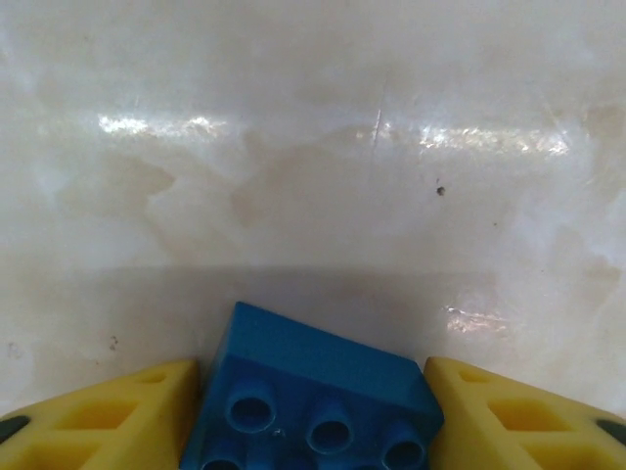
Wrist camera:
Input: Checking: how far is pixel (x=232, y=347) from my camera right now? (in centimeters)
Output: 7.4
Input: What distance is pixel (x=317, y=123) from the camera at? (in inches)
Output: 3.0
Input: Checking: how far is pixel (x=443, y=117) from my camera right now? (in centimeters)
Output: 7.8
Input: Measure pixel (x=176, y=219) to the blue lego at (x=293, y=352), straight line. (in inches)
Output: 1.5
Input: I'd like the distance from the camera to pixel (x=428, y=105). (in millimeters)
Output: 77
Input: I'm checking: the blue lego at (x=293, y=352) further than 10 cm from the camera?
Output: no
